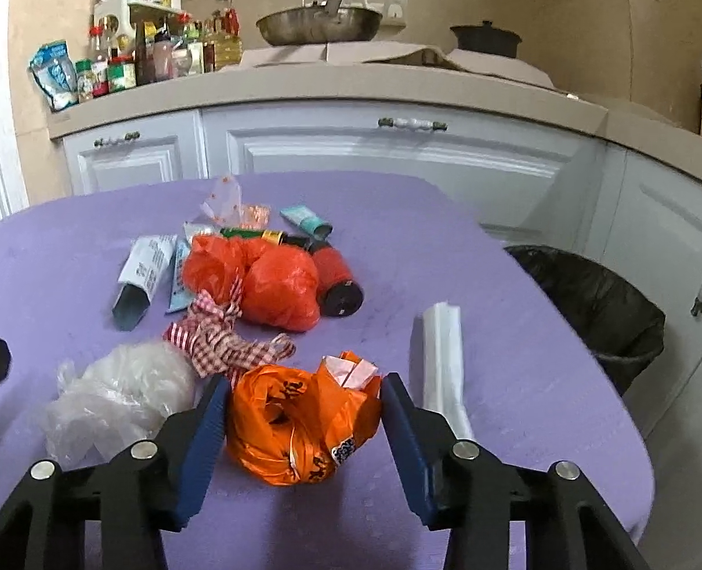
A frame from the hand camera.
In terms of depth, which comes first from the camera: the silver pouch at x=142, y=277 or the point at x=211, y=512?

point at x=211, y=512

In terms of depth, which comes first from the camera: the checked ribbon at x=225, y=343 or the red-capped bottle at x=335, y=277?

checked ribbon

In terms of depth, which comes first from the camera: the purple table at x=15, y=242 or the red-orange bag at x=260, y=277?

red-orange bag

In terms of depth, which comes first from the camera: the crumpled orange plastic bag at x=300, y=429 or the white packet at x=441, y=366?

crumpled orange plastic bag

In terms of depth, which comes first from the camera: the black-lined bin at x=596, y=297 or the white cabinets at x=392, y=162?

black-lined bin

In terms of depth, which comes first from the camera: the point at x=62, y=308 or the point at x=209, y=494?

point at x=209, y=494

Which of the two, the point at x=173, y=3 or the point at x=283, y=21, is further from the camera?

point at x=173, y=3

hey which is further back, the point at x=451, y=487 or the point at x=474, y=72

point at x=474, y=72

